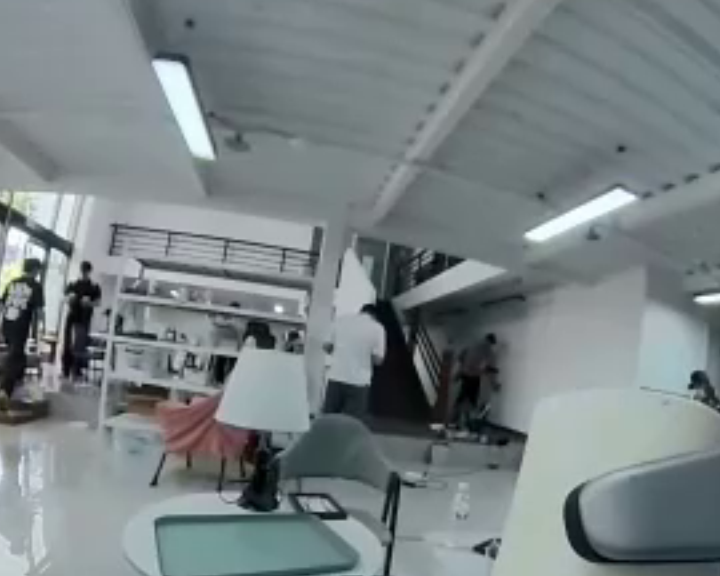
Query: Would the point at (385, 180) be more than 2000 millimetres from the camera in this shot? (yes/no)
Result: yes
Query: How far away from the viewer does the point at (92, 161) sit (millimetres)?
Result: It's roughly 3966 millimetres from the lens.
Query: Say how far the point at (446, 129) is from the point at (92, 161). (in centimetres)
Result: That's roughly 363.1 centimetres.
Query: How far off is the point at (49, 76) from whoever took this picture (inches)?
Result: 101.8 inches from the camera.
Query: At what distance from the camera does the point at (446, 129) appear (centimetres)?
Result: It's 291.3 centimetres away.
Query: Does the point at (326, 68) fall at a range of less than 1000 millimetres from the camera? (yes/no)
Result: no
